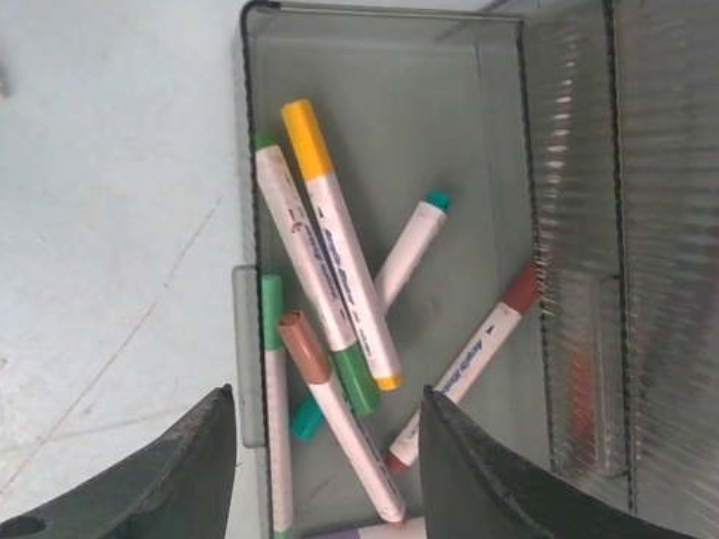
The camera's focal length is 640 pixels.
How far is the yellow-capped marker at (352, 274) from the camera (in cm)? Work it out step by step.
Actual span ≈ 12.2 cm
Opposite edges: (292, 101), (393, 389)
Apparent span = √((393 − 292)² + (389 − 101)²) = 305 px
Distance = focal length × actual span ÷ apparent span = 640 × 12.2 ÷ 305 = 25.6 cm
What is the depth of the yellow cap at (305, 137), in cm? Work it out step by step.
Actual span ≈ 3.0 cm
Opposite edges: (294, 101), (318, 176)
Apparent span = √((318 − 294)² + (176 − 101)²) = 79 px
Distance = focal length × actual span ÷ apparent span = 640 × 3.0 ÷ 79 = 24.3 cm
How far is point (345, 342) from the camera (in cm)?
26.3
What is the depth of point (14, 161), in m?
0.25
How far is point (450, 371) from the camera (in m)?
0.30
